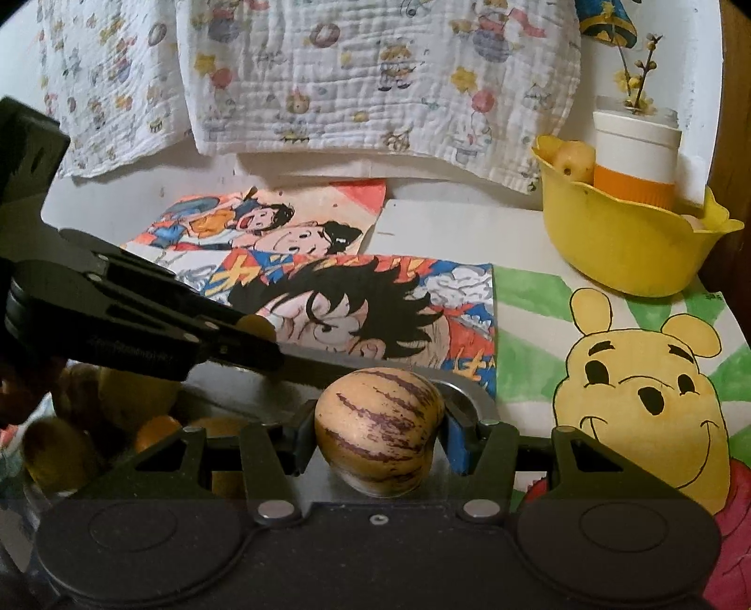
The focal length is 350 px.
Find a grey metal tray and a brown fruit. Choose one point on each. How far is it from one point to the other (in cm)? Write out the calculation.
Grey metal tray: at (463, 392), depth ~ 18.6 cm
Brown fruit: at (256, 325), depth ~ 18.9 cm
Offset in the image plane ~ 12.0 cm
Depth offset = 18.9 - 18.6 = 0.3 cm
Total distance = sqrt(offset in the image plane**2 + depth offset**2) = sqrt(12.0**2 + 0.3**2) = 12.0 cm
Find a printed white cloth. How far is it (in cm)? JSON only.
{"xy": [376, 80], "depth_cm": 32.0}
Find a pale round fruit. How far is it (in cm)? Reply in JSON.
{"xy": [574, 160], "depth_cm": 26.7}
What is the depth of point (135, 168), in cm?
48.4
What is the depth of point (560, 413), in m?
0.185
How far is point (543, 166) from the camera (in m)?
0.238
